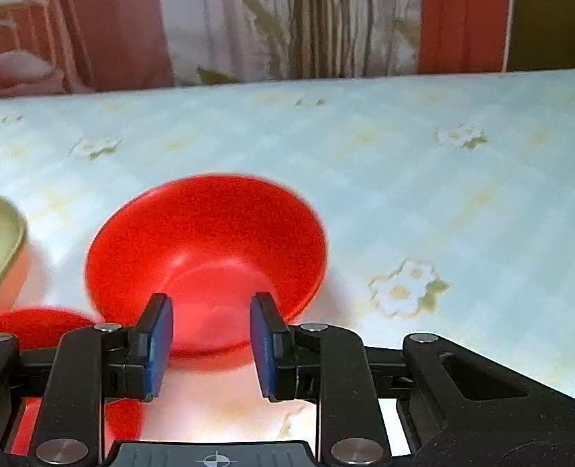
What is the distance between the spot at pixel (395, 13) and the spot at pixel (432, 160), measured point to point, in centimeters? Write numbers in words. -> twenty-one centimetres
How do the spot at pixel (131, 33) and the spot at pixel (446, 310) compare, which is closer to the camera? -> the spot at pixel (446, 310)
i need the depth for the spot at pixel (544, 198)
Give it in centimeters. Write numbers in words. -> thirty-three centimetres
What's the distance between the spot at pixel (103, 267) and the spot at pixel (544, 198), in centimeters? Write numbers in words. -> thirty centimetres
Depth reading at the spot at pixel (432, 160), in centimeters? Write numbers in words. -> thirty-seven centimetres
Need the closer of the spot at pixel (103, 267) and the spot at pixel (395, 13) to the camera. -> the spot at pixel (103, 267)
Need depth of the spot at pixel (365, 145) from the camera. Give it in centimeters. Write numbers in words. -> thirty-nine centimetres
